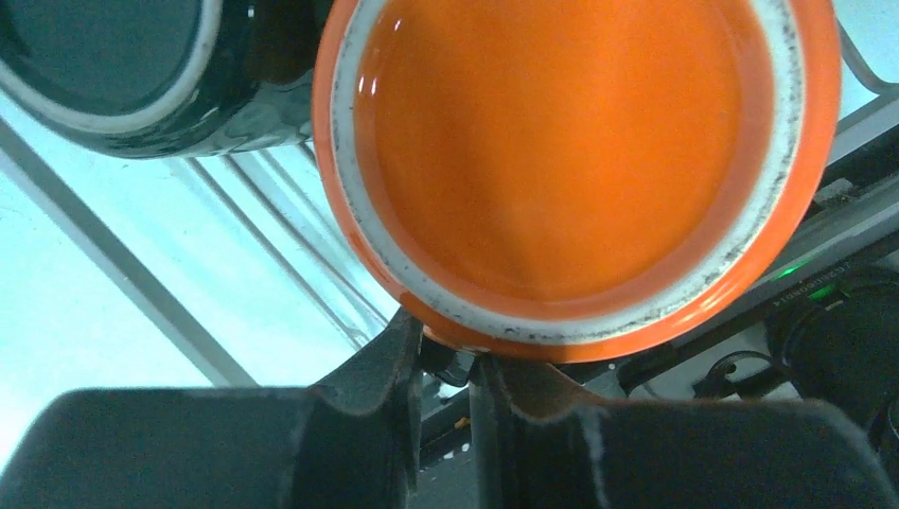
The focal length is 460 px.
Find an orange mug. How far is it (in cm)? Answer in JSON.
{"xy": [573, 147], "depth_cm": 10.4}
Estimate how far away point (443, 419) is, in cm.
27.8
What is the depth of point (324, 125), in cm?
9.8
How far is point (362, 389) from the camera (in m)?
0.077
